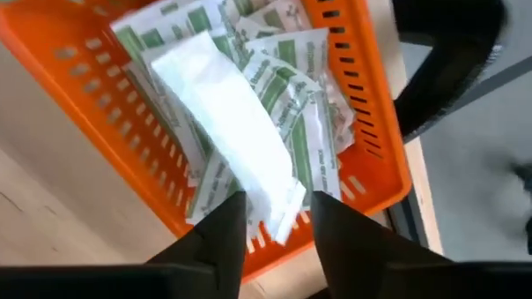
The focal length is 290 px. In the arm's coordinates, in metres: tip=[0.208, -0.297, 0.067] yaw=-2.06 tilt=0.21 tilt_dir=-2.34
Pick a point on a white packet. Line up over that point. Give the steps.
White packet: pixel (224, 117)
Where the gripper would land: (272, 180)
Gap right in the picture ≈ -0.020 m
Gap up in the picture ≈ 0.029 m
Picture right, in the arm's axes = (cos(yaw), sin(yaw)) = (cos(-2.06), sin(-2.06)) = (-0.470, -0.883)
Picture up, in the arm's axes = (-sin(yaw), cos(yaw)) = (0.883, -0.470)
Move = gap right × picture right + gap up × picture up = -0.020 × (-0.470, -0.883) + 0.029 × (0.883, -0.470) = (0.035, 0.004) m
Goal = tip + move = (0.208, -0.297) + (0.035, 0.004) = (0.243, -0.293) m
Distance to move = √(0.035² + 0.004²) = 0.035 m
Lined up already (within 0.02 m)? 0.035 ≥ 0.02, so no
